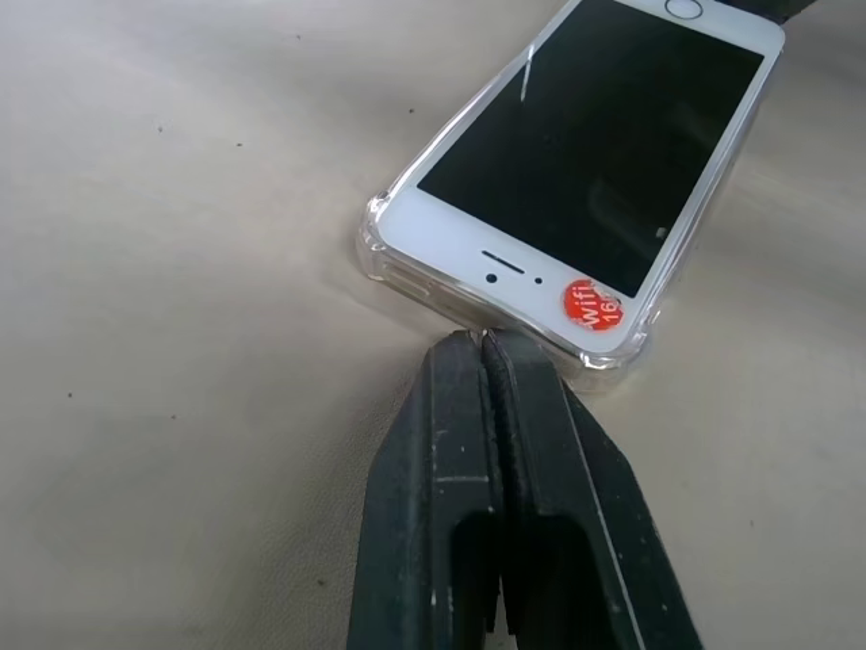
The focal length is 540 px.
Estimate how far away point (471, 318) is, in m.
0.11
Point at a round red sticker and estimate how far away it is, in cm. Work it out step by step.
Location: (590, 308)
Edge pixels: (565, 289), (616, 325)
Span in the image = √((616 − 565)² + (325 − 289)²) = 62 px
Physical span ≈ 1.2 cm
Distance from the camera = focal length × physical span ÷ span in the image = 540 × 1.2 ÷ 62 = 10.5 cm
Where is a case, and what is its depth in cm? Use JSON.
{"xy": [587, 371], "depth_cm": 10.1}
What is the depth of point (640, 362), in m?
0.11
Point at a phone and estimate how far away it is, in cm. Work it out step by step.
Location: (548, 210)
Edge pixels: (471, 100), (701, 212)
Span in the image = √((701 − 471)² + (212 − 100)²) = 256 px
Physical span ≈ 5.9 cm
Distance from the camera = focal length × physical span ÷ span in the image = 540 × 5.9 ÷ 256 = 12.4 cm
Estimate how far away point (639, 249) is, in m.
0.11
